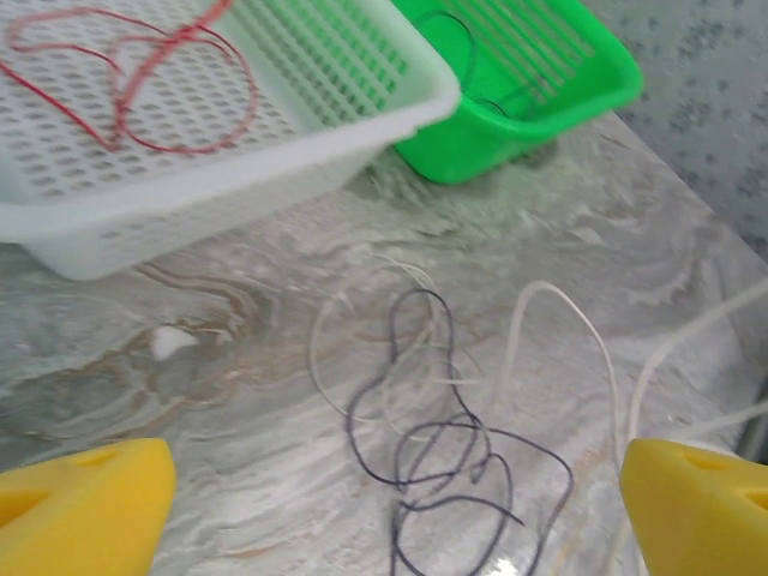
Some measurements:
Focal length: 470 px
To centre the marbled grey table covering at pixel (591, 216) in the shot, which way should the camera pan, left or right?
right
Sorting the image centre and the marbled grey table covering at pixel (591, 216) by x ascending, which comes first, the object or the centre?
the centre
